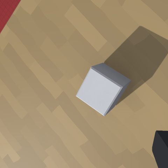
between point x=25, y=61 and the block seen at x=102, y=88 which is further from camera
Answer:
point x=25, y=61
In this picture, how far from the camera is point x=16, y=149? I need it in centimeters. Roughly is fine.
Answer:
approximately 37 cm
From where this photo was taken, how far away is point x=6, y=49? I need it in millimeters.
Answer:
approximately 332 mm
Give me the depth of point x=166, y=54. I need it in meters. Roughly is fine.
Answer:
approximately 0.24 m
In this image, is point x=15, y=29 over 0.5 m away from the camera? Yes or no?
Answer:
no
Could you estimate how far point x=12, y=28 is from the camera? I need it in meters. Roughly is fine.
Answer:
approximately 0.32 m
